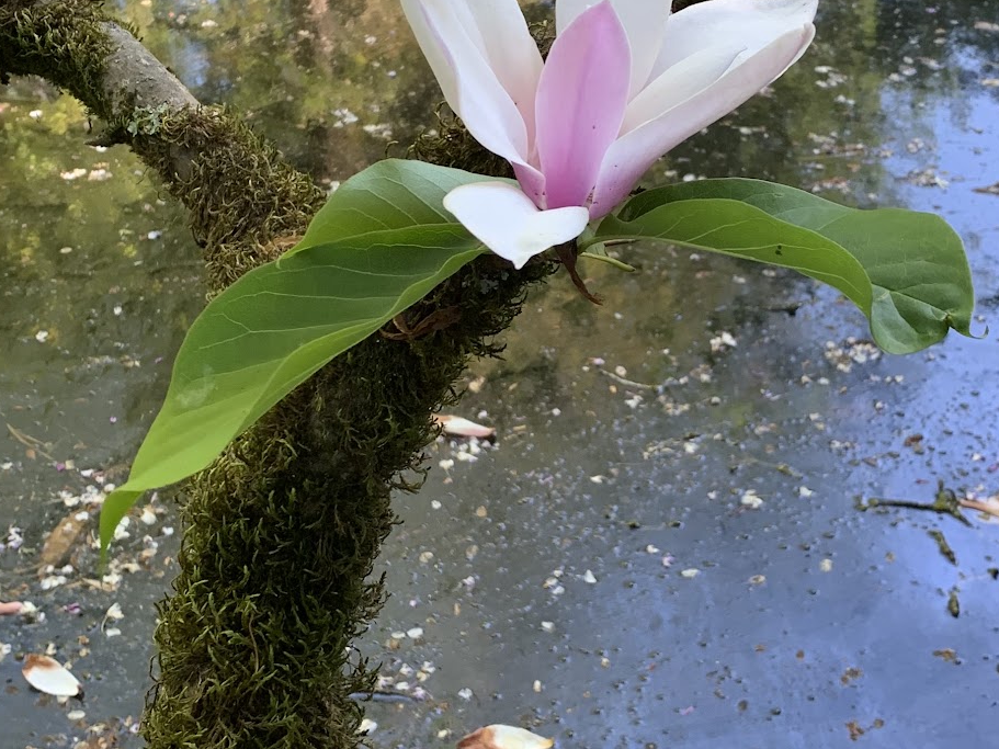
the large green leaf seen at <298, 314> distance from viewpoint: 51cm
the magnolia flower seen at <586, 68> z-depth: 50cm
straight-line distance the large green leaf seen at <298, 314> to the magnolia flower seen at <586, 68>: 12cm
